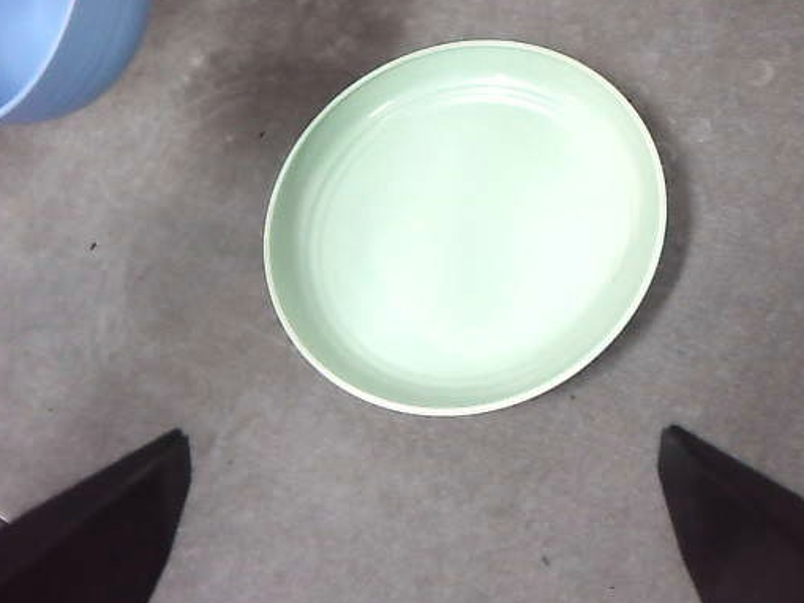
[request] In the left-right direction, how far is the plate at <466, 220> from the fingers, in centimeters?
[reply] right 2.1
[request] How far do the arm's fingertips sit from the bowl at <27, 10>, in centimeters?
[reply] 32.8
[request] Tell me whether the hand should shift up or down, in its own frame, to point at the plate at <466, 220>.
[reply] down
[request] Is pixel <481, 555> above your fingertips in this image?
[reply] no
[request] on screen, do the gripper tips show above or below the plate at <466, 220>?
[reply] below
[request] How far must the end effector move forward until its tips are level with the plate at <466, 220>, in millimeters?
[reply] 252
